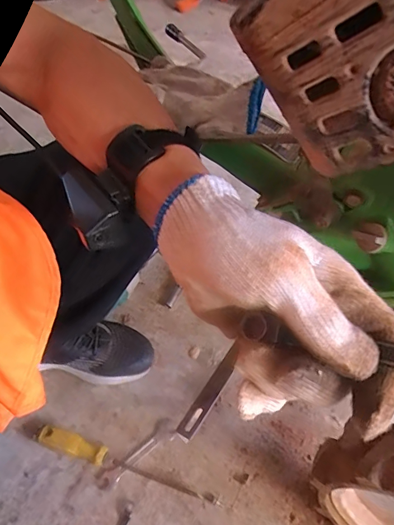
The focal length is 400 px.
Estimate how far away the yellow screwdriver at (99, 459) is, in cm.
63.8
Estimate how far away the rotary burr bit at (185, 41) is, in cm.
69.3
